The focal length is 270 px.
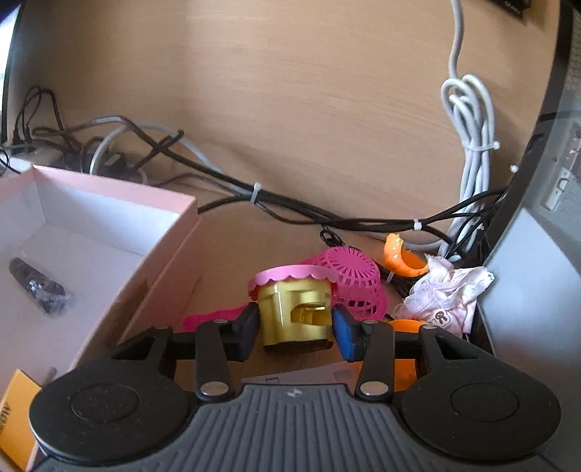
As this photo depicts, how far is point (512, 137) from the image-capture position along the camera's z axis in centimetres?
19.2

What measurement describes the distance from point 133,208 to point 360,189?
20.5cm

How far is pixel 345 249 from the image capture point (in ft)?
0.714

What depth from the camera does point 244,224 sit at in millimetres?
258

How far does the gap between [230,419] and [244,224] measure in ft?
0.728

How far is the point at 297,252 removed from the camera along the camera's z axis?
9.54 inches

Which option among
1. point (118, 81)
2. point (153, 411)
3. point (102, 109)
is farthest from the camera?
point (102, 109)

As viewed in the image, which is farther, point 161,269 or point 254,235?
point 254,235

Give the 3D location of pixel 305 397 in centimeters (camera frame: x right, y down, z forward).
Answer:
(0.3, 3.4, 5.4)

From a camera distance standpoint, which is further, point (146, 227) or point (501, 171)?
point (501, 171)

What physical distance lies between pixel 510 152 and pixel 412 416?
0.281m

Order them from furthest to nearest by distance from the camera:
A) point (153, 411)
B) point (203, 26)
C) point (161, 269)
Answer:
point (203, 26), point (161, 269), point (153, 411)

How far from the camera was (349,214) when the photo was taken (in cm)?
27.6

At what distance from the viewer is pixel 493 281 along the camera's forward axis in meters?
0.173

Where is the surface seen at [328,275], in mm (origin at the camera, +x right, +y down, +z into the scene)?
(17, 15, 133)

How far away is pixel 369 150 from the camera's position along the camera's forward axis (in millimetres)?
239

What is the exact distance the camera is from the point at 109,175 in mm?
250

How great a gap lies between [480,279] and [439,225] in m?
0.088

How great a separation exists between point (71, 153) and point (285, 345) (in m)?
0.375

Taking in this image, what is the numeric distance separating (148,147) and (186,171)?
0.191 ft

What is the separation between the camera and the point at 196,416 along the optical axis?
4.6 cm

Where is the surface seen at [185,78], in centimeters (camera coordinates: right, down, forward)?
(-11.4, -17.2, 22.7)

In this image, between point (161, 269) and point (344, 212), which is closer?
point (161, 269)
